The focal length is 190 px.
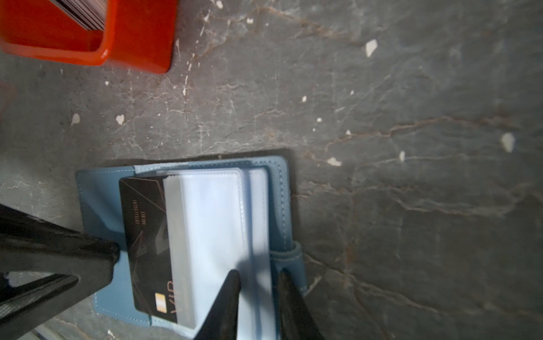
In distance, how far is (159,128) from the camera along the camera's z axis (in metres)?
0.123

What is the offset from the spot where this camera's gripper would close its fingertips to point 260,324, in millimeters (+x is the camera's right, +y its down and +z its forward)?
(1, 23, 3)

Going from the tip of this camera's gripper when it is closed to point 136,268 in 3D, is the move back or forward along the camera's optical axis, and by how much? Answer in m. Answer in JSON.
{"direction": "forward", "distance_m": 0.030}

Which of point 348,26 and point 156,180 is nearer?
point 348,26

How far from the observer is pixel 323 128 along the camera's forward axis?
9.0 centimetres

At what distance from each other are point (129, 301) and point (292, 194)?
0.134 m

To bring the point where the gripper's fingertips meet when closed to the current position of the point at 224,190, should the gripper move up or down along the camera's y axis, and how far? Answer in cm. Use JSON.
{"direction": "up", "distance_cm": 4.1}

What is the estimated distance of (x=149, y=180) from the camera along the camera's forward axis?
0.371ft

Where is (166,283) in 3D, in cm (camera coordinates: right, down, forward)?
(-5.6, 6.4, 11.5)

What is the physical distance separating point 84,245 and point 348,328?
6.06 inches

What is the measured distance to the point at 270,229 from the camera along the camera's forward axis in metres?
0.095

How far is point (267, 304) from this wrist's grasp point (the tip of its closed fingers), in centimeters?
1.3

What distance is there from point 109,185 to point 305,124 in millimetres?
136

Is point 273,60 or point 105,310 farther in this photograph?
point 105,310

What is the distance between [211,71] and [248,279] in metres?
0.105

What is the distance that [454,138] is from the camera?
2.91 inches

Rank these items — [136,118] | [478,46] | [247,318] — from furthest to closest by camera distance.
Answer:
[136,118] → [247,318] → [478,46]

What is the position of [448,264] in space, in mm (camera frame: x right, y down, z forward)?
(77, 36, 78)

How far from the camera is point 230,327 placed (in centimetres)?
6.5

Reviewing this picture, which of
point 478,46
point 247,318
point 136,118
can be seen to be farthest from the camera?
point 136,118

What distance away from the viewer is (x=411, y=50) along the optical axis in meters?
0.077

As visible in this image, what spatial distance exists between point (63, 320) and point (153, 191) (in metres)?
0.187

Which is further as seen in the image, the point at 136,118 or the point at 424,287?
the point at 136,118

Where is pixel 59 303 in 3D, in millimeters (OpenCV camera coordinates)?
(-108, 67, 103)

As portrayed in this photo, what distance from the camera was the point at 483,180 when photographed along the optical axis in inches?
2.84

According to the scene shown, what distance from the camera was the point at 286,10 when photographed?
0.092 m

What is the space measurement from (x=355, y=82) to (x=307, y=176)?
45 millimetres
